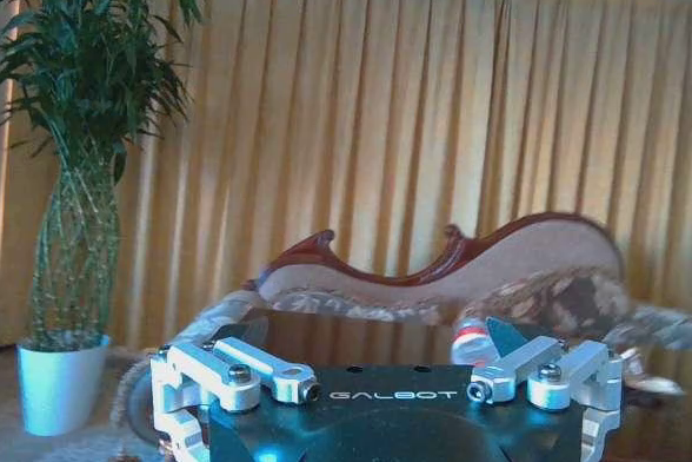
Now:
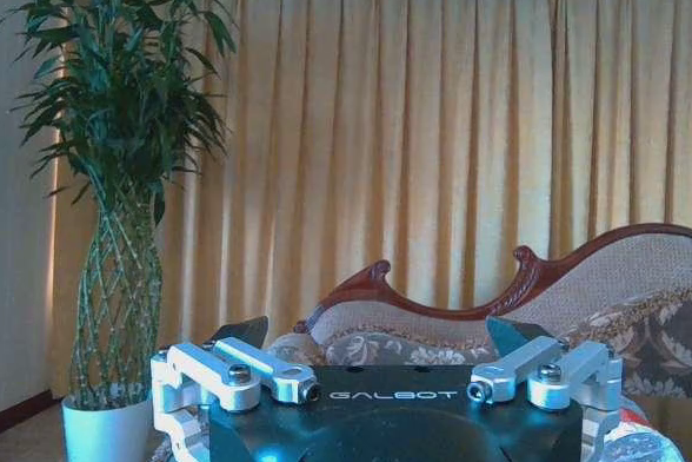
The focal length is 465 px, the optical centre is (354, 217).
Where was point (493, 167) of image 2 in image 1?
[434, 152]
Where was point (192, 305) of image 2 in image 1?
[144, 262]
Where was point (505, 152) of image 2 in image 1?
[445, 139]
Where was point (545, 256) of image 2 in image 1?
[472, 234]
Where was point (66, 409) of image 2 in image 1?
[22, 350]
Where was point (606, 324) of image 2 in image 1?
[513, 293]
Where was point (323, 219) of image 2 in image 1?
[275, 189]
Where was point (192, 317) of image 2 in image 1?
[144, 273]
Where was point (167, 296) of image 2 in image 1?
[122, 250]
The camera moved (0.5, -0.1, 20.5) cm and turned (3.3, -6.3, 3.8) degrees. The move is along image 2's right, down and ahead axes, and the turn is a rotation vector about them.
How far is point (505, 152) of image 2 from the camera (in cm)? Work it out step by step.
Match in image 1: (445, 139)
Lens distortion: small
With the camera's turn undone = (445, 139) rotated by (-3.3, 6.3, -3.8) degrees = (494, 157)
Shift in x = 494 − 505 = -11 px
Pixels from centre = 494 − 354 = 140 px
Depth = (focal length × move right − pixels from centre × move ahead) / shift = (465 × 0.5 − 140 × 20.5) / (-11) = (232.5 − 2870) / (-11) = -2637.5 / (-11) = 239.8 cm
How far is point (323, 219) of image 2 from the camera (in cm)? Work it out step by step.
Match in image 1: (275, 189)
Lens distortion: small
With the camera's turn undone = (275, 189) rotated by (-3.3, 6.3, -3.8) degrees = (326, 220)
Shift in x = 326 − 323 = 3 px, too small to triangulate
Depth by eye ≈ 243.2 cm
